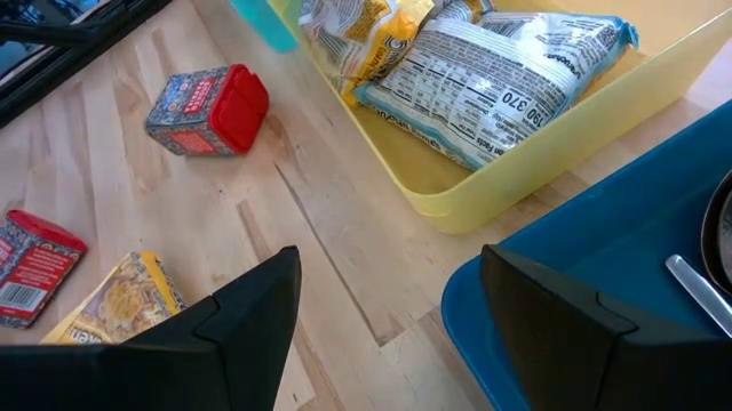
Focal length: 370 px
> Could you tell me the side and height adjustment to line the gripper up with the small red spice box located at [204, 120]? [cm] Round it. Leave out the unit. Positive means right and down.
-13, -2
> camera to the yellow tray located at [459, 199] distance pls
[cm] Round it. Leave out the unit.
17
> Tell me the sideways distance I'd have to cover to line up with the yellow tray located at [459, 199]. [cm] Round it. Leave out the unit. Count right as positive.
3
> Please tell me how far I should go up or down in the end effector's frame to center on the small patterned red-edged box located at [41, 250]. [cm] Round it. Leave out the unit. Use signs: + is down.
9
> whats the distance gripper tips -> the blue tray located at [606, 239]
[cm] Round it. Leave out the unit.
13
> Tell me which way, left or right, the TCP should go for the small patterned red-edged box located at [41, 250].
left
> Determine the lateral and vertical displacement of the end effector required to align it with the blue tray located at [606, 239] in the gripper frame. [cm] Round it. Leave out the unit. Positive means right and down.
11, 2
